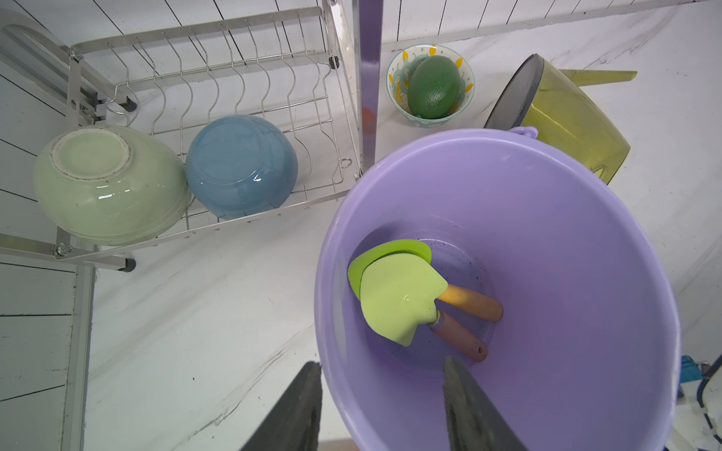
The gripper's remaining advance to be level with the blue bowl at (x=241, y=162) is 19 centimeters.
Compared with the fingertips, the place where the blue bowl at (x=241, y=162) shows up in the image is higher.
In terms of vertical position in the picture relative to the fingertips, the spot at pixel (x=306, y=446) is further down.
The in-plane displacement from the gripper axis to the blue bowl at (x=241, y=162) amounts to 13 centimeters to the left and 3 centimeters up.
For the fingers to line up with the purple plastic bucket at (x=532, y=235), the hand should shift 13 centimeters to the right.
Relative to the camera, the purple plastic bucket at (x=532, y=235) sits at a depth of 21 centimeters.
